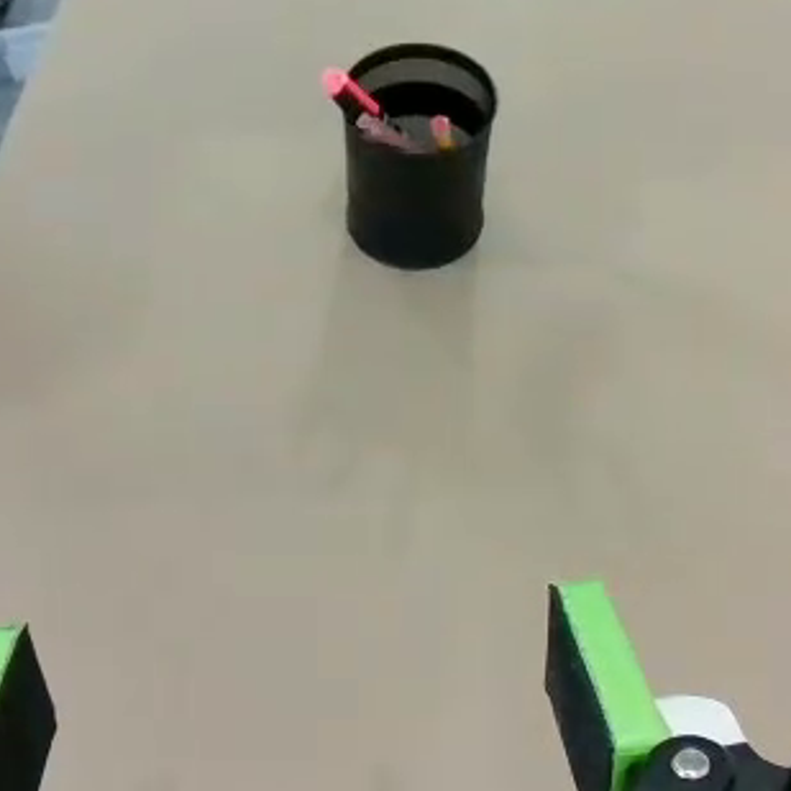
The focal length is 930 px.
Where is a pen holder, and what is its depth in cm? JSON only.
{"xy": [410, 198], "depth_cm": 47.7}
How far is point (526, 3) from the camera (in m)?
0.639
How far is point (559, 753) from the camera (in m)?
0.392
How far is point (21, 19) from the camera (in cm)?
217.6
